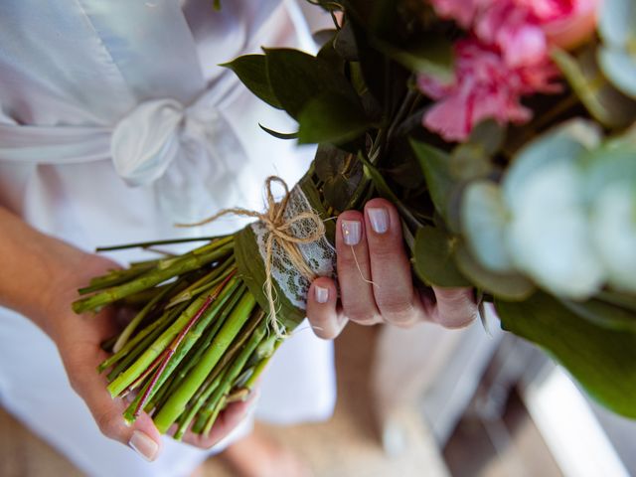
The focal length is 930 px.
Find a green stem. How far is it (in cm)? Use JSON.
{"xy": [150, 279], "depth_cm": 51.1}
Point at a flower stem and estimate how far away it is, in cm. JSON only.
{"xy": [205, 364], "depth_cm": 49.6}
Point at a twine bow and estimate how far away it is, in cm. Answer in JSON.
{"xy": [278, 238], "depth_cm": 47.8}
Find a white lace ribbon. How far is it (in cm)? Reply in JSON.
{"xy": [308, 251], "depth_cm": 47.6}
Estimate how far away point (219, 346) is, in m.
0.493
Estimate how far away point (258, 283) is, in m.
0.482
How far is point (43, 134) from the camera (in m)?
0.553
